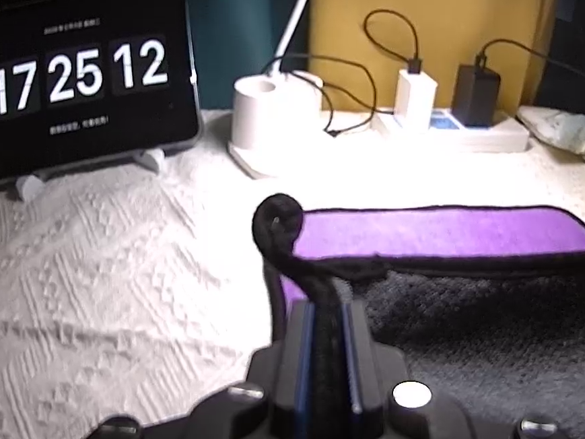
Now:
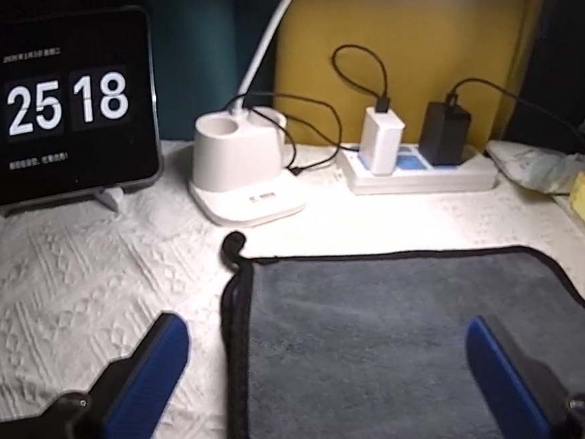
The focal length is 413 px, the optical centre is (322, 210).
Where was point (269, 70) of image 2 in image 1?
[304, 36]
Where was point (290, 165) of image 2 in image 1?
[327, 128]
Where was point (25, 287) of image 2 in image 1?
[65, 240]
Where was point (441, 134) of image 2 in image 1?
[473, 95]
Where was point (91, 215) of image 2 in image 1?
[131, 175]
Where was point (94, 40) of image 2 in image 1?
[133, 11]
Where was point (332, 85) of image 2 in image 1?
[364, 52]
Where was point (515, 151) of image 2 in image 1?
[545, 114]
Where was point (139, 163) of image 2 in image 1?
[179, 127]
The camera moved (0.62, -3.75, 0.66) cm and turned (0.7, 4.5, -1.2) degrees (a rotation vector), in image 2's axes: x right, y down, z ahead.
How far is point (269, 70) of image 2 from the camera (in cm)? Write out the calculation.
Same point in image 1: (304, 36)
Lens distortion: too large to triangulate
Estimated depth ≈ 43.7 cm
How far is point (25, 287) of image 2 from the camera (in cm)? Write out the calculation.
Same point in image 1: (65, 240)
Lens distortion: too large to triangulate
Estimated depth ≈ 25.6 cm
